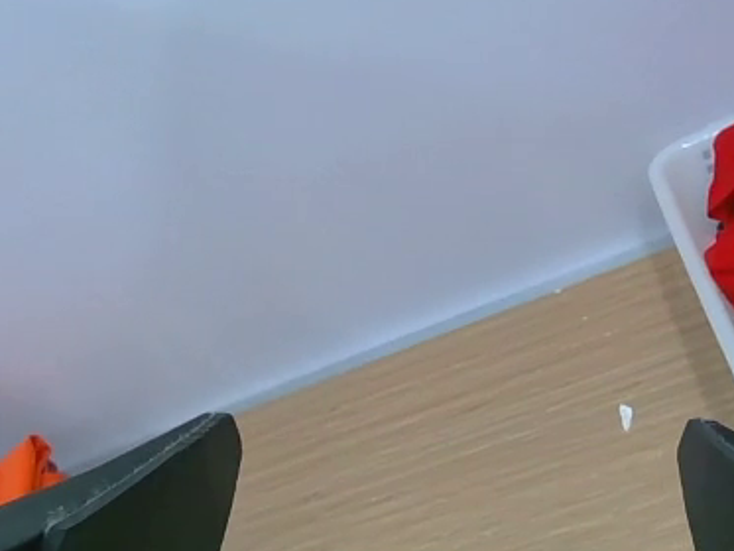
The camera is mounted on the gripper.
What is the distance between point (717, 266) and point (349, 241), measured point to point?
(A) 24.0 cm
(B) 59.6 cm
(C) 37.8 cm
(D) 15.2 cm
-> (C)
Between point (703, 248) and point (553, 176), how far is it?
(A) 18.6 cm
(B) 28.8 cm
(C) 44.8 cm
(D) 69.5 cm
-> (A)
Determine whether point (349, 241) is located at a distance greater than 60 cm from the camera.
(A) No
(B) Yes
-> (B)
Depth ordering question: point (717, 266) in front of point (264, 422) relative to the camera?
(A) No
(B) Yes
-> (B)
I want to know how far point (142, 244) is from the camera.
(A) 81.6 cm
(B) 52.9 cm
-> (A)
